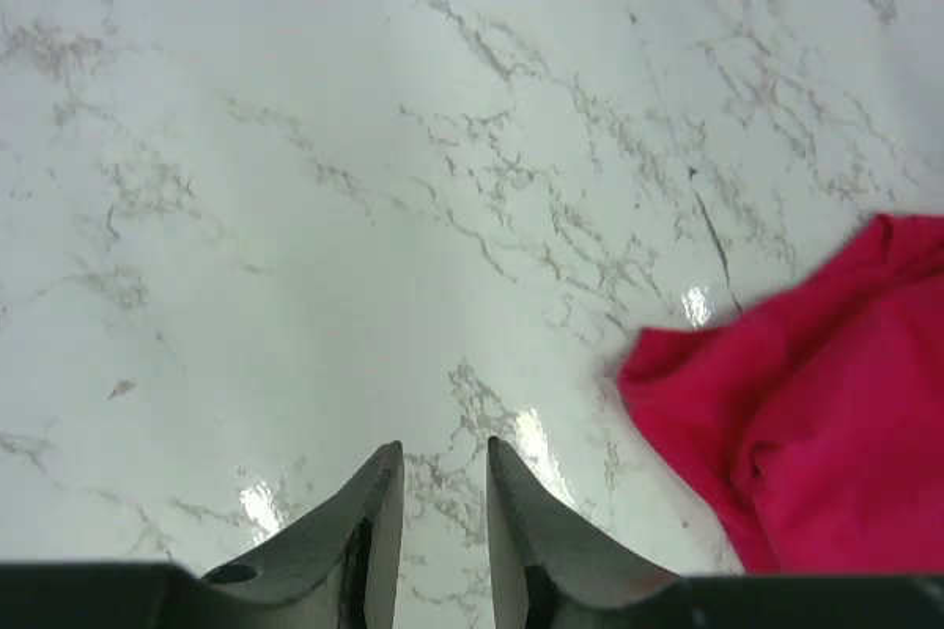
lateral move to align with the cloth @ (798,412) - right: 17.9 cm
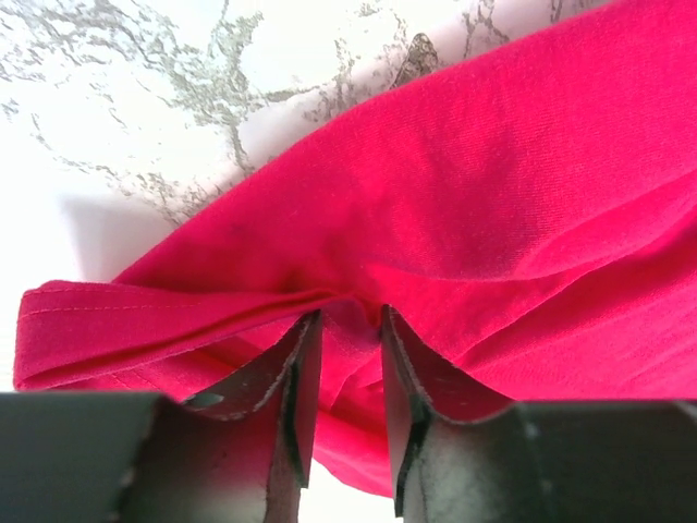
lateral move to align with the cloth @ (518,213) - right: 4.2 cm
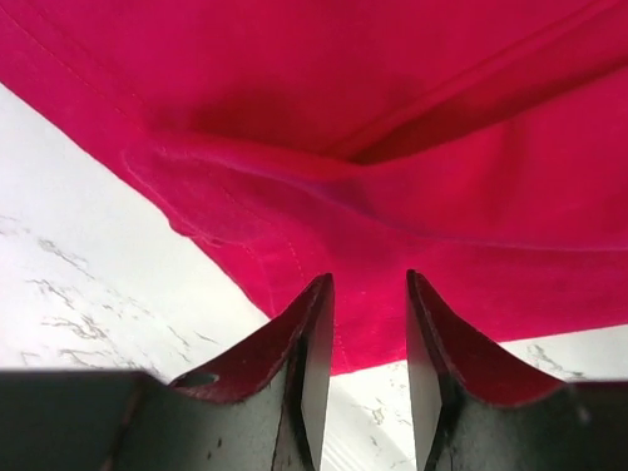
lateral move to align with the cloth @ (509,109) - right: 3.7 cm
